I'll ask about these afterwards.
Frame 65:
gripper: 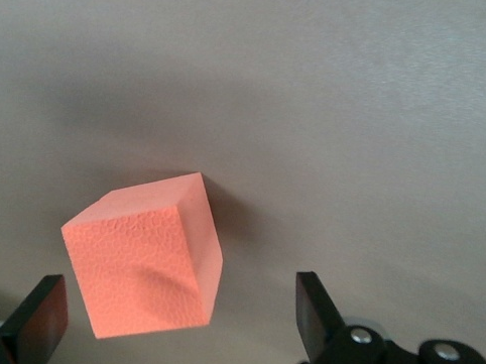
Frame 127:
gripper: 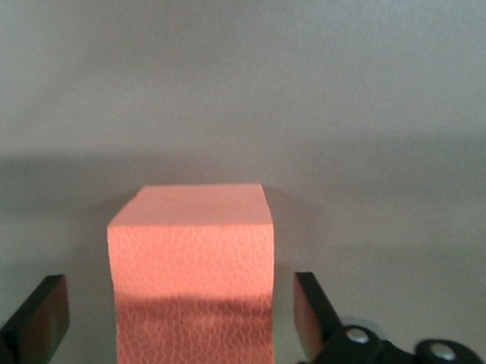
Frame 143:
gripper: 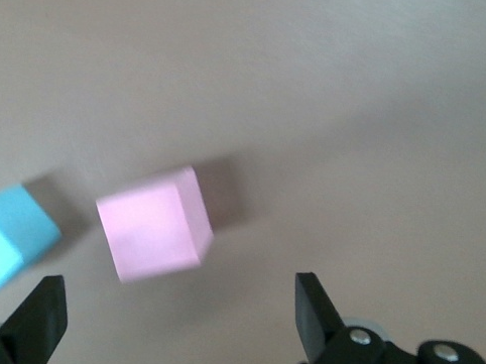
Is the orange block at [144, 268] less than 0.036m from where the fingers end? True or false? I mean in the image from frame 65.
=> true
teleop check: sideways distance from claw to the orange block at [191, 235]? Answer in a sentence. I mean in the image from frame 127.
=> Seen from the wrist camera, the orange block at [191, 235] is offset from the fingertips by 0.005m right.
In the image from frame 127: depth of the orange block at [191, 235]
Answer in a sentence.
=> The orange block at [191, 235] lies at roughly 0.138m from the camera.
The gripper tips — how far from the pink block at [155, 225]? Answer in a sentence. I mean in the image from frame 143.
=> The gap between the jaw tips and the pink block at [155, 225] is about 0.110m.
